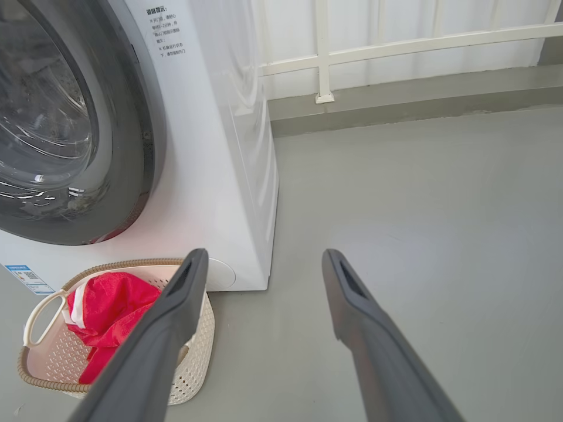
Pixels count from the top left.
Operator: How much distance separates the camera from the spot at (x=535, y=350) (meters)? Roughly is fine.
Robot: 0.48 m or so.
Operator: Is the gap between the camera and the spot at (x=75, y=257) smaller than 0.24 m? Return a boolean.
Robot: False
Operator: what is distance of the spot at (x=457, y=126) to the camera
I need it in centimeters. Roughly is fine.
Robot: It's 114 cm away.
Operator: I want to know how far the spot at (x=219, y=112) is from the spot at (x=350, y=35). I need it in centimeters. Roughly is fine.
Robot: Estimated: 116 cm.
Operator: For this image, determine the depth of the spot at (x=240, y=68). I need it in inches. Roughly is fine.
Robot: Around 21 in.
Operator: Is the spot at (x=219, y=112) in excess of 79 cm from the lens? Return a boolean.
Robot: False
